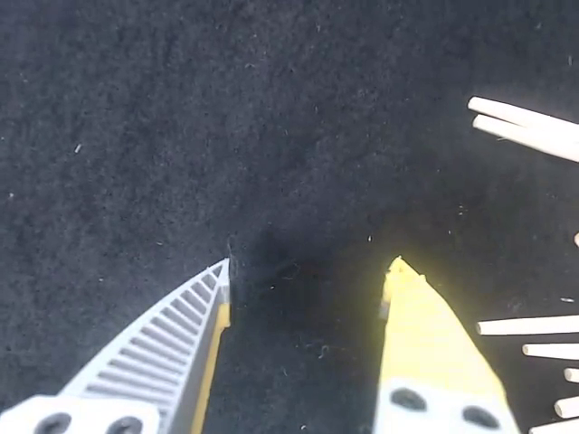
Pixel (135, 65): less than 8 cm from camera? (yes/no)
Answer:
no
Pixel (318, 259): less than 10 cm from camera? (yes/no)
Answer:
no
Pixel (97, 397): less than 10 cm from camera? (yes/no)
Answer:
yes
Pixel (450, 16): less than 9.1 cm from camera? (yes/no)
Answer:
no
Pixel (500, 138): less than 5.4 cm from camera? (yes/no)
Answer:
no
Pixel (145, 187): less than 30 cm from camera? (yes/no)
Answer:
yes
